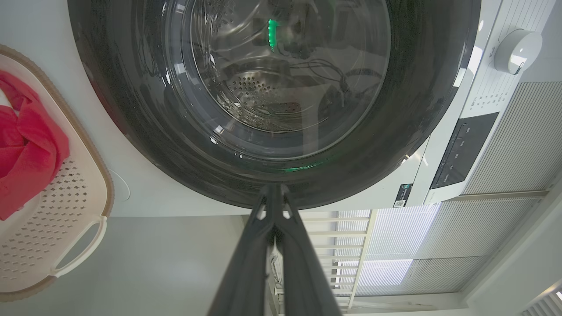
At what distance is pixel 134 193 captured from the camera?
44.9cm

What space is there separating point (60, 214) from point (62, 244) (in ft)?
0.247

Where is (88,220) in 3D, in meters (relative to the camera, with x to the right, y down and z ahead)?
(-0.361, 0.100, 0.387)

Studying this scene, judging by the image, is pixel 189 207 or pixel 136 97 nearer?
pixel 136 97

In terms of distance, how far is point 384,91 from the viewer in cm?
32.5

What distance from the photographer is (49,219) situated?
373 mm

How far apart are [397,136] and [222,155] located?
0.301 metres

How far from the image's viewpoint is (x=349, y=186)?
38.5 centimetres

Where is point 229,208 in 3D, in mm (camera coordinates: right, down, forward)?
(-106, 86, 444)

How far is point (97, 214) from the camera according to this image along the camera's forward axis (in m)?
0.396

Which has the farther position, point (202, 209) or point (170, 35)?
point (202, 209)

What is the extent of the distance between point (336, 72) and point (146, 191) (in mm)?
435

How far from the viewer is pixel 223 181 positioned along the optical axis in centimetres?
40.3

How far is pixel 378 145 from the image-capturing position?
0.357m

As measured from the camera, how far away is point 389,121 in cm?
33.7

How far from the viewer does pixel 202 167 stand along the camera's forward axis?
39.1 centimetres

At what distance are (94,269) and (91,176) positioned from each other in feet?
1.000

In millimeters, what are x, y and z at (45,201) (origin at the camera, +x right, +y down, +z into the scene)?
(-448, 67, 385)

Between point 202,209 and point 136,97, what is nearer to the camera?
point 136,97

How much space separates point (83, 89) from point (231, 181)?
296 mm

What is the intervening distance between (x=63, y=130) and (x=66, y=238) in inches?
7.28
